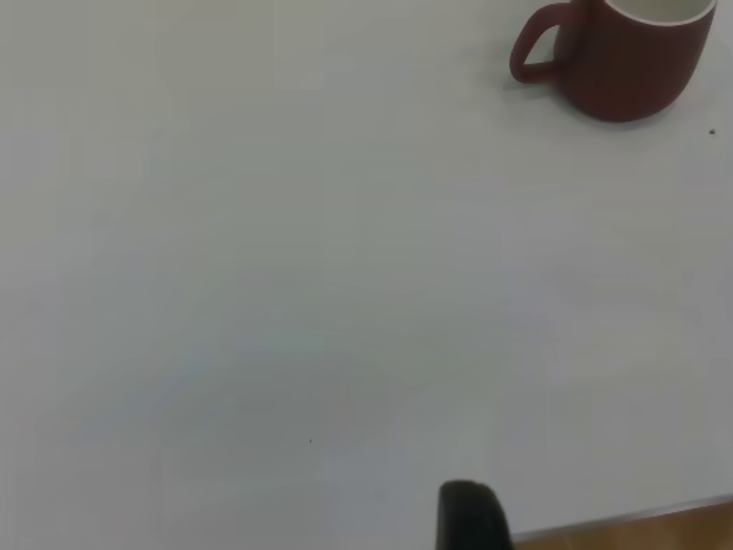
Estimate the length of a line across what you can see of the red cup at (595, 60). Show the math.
Actual span ≈ 11.7 cm
Endpoints: (510, 60), (697, 60)
Span in pixels = 697 - 510 = 187 px
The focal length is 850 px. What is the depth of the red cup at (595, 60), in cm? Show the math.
Distance = focal length * actual span / span in pixels = 850 * 11.7 / 187 = 53.2 cm
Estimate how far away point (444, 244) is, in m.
0.55
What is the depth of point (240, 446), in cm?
49.4
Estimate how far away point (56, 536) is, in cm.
47.2
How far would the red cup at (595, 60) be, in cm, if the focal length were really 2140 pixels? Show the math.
Distance = focal length * actual span / span in pixels = 2140 * 11.7 / 187 = 133.9 cm
